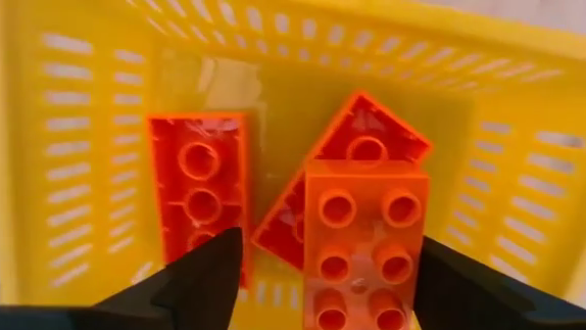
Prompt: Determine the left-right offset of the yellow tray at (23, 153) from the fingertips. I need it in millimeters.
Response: left: 77 millimeters

